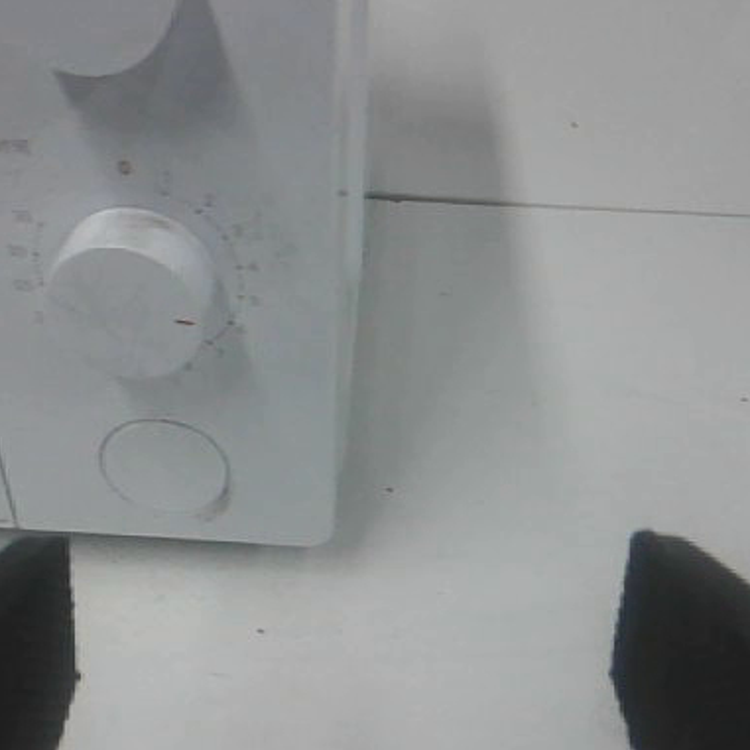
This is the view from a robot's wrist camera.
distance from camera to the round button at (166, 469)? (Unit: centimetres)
~27.2 centimeters
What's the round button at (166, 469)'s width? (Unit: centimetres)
~3.6 centimeters
